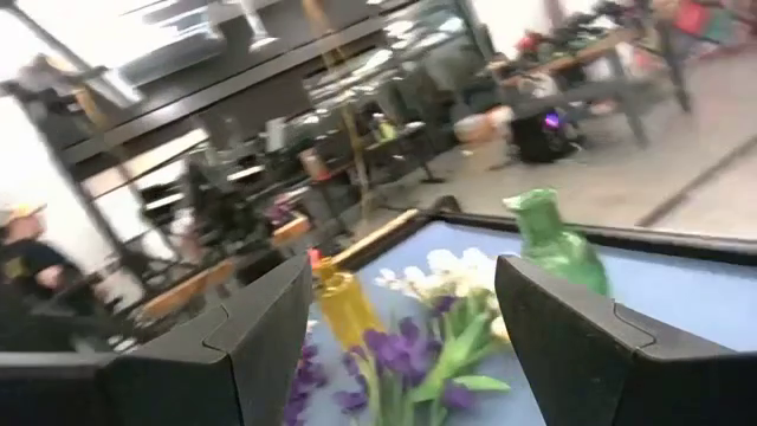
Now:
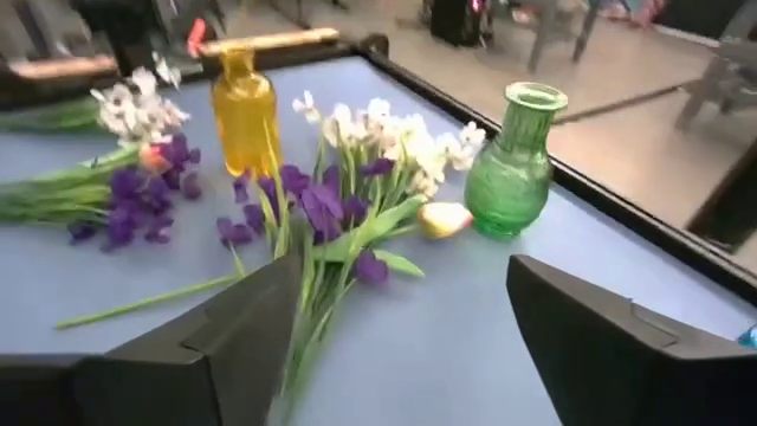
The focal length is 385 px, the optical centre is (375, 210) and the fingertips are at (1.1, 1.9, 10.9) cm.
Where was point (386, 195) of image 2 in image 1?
[464, 327]
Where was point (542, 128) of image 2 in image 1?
[553, 217]
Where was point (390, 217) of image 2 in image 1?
[464, 343]
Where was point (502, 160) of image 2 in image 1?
[536, 256]
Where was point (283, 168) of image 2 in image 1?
[365, 334]
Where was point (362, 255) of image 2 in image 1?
[447, 386]
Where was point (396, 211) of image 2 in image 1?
[467, 336]
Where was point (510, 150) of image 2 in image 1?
[540, 245]
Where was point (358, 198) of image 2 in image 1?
[438, 337]
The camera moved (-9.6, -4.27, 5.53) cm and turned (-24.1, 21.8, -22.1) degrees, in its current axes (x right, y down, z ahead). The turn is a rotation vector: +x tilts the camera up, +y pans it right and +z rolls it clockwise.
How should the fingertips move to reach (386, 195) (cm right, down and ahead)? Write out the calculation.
Same point in image 1: (464, 327)
Lens distortion: small
Without the rotation = (464, 327) rotated by (24.1, -21.8, 22.1) degrees = (299, 159)
Disparity in x = 299 - 386 = -87 px
Pixels from centre = 299 - 375 = -76 px
Depth = (focal length * move right - pixels from centre * move ahead) / disparity = (385 * (-9.6) - (-76) * 5.53) / (-87) = (-3696 - (-420.28)) / (-87) = -3275.72 / (-87) = 37.7 cm
Right of the camera = (x - centre x) * depth / focal length = (386 - 375) * 37.7 / 385 = 1.1 cm
Down from the camera = (y - centre y) * depth / focal length = (195 - 210) * 37.7 / 385 = -1.5 cm
From the fingertips = (right, down, depth) - fingertips = (1.1, -1.5, 37.7) - (1.1, 1.9, 10.9) = (0.0, -3.4, 26.8) cm
Is that point where the fingertips would close? no
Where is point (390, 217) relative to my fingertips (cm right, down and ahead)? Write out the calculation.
Same point in image 1: (464, 343)
Lens distortion: small
Without the rotation = (464, 343) rotated by (24.1, -21.8, 22.1) degrees = (293, 172)
Disparity in x = 293 - 390 = -97 px
Pixels from centre = 293 - 375 = -82 px
Depth = (focal length * move right - pixels from centre * move ahead) / disparity = (385 * (-9.6) - (-82) * 5.53) / (-97) = (-3696 - (-453.46)) / (-97) = -3242.54 / (-97) = 33.4 cm
Right of the camera = (x - centre x) * depth / focal length = (390 - 375) * 33.4 / 385 = 1.3 cm
Down from the camera = (y - centre y) * depth / focal length = (217 - 210) * 33.4 / 385 = 0.6 cm
From the fingertips = (right, down, depth) - fingertips = (1.3, 0.6, 33.4) - (1.1, 1.9, 10.9) = (0.2, -1.3, 22.5) cm
Is that point where the fingertips would close? no
